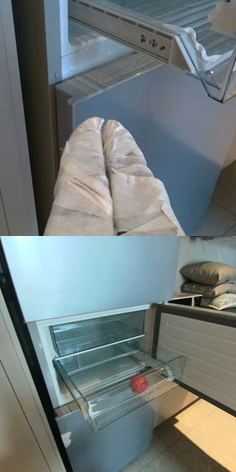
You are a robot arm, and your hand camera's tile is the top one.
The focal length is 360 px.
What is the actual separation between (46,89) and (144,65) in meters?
0.17

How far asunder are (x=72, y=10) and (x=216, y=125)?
1.756 feet

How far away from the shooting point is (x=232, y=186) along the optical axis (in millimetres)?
1499

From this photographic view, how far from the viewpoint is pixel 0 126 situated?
0.55 m

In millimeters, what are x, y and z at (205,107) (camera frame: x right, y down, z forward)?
(190, -23, 844)

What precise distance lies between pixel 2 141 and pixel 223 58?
1.136 feet

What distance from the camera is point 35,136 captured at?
0.63 m

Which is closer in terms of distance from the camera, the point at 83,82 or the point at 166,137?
the point at 83,82

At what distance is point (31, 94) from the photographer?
582 millimetres

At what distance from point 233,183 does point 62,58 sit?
1.16m

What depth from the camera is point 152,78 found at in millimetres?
628

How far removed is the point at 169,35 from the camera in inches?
17.87

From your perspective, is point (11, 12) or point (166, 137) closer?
point (11, 12)

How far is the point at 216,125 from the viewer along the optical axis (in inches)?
37.51

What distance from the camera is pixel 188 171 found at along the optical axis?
3.151 feet

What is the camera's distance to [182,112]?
76.9cm

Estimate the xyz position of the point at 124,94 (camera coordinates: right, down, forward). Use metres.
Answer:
(0.007, -0.038, 0.587)

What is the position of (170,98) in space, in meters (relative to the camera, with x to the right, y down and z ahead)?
(0.096, -0.037, 0.707)

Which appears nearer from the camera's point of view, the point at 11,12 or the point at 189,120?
the point at 11,12

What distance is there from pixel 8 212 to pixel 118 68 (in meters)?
0.33

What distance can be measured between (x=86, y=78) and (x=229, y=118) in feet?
1.81
